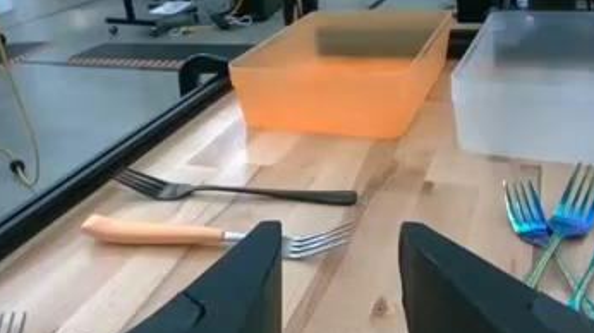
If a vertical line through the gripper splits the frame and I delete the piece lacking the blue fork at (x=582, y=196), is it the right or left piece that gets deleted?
Left.
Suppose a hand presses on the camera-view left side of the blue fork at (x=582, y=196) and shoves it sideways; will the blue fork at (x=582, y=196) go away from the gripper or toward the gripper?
Away from the gripper.
